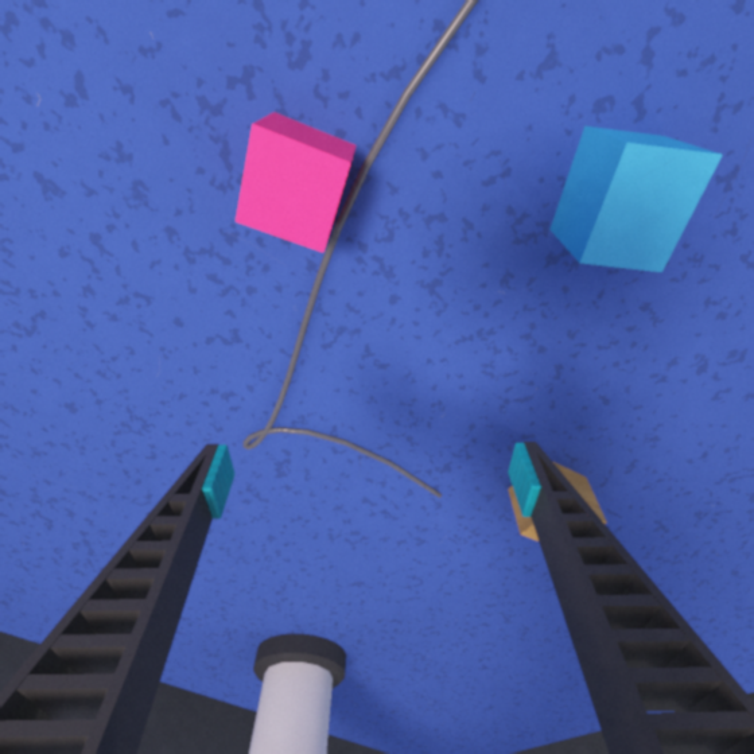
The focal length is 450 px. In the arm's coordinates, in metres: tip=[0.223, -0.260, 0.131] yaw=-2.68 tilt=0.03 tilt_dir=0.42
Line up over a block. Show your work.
Block: pixel (630, 197)
Going straight down, the gripper lands at: (379, 271)
Offset right in the image ≈ 0.084 m
Offset up in the image ≈ 0.043 m
Image right, in the arm's axes = (cos(yaw), sin(yaw)) = (cos(-2.68), sin(-2.68)) = (-0.895, -0.445)
Image up, in the arm's axes = (-sin(yaw), cos(yaw)) = (0.445, -0.895)
Move = offset right * image right + offset up * image up = 0.084 * (-0.895, -0.445) + 0.043 * (0.445, -0.895) = (-0.056, -0.076) m
Goal = tip + move = (0.223, -0.260) + (-0.056, -0.076) = (0.167, -0.336) m
Distance to move = sqrt((-0.056)^2 + (-0.076)^2) = 0.094 m
Lined up before the move (within 0.02 m)? 0.094 >= 0.02, so no
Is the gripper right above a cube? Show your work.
Cube: pixel (292, 181)
Going straight down, the gripper lands at: (379, 271)
Offset right in the image ≈ -0.029 m
Offset up in the image ≈ 0.047 m
Image right, in the arm's axes = (cos(yaw), sin(yaw)) = (cos(-2.68), sin(-2.68)) = (-0.895, -0.445)
Image up, in the arm's axes = (-sin(yaw), cos(yaw)) = (0.445, -0.895)
Move = offset right * image right + offset up * image up = -0.029 * (-0.895, -0.445) + 0.047 * (0.445, -0.895) = (0.047, -0.029) m
Goal = tip + move = (0.223, -0.260) + (0.047, -0.029) = (0.270, -0.289) m
Distance to move = sqrt(0.047^2 + (-0.029)^2) = 0.055 m
Lined up (within 0.02 m)? 0.055 >= 0.02, so no
